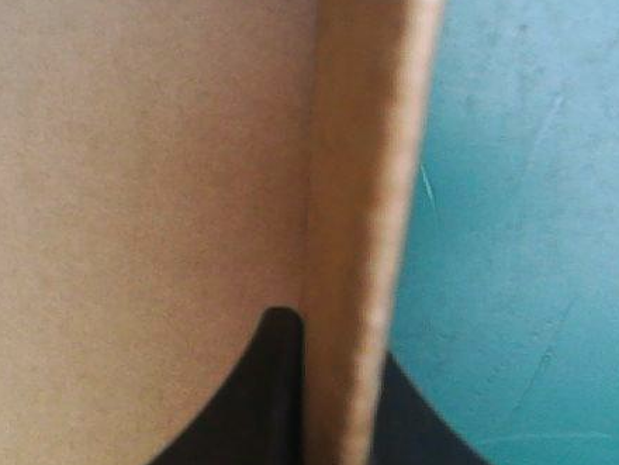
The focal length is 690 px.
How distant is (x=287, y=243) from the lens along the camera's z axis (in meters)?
0.173

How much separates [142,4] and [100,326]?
0.084m

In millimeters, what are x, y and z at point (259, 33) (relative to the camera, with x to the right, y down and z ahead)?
(-12, -46, 158)

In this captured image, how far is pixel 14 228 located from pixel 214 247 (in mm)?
52

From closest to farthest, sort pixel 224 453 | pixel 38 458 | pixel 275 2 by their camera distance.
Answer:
pixel 224 453 → pixel 275 2 → pixel 38 458

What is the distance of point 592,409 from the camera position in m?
0.183

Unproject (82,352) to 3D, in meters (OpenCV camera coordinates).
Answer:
(-0.060, 0.032, 0.189)

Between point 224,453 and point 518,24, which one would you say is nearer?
point 224,453

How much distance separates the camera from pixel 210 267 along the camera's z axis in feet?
0.582

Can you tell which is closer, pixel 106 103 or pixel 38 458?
pixel 106 103

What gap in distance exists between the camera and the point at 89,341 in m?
0.188

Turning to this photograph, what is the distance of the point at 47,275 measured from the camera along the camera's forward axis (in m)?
0.183

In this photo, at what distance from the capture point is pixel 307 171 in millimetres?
167

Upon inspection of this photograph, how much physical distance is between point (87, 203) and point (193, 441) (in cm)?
10.9

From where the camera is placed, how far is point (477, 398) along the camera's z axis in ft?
0.608

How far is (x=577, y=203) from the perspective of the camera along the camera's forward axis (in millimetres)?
167

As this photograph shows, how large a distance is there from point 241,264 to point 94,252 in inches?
1.50

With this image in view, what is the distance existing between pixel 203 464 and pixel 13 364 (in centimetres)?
13.6

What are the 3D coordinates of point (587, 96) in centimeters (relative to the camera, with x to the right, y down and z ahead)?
(6.4, -3.1, 15.9)

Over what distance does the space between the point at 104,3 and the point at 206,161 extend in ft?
0.143

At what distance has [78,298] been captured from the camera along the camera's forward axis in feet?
0.604

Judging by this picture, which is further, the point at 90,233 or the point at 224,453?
the point at 90,233

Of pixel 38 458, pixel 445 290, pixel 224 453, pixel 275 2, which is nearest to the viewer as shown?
pixel 224 453
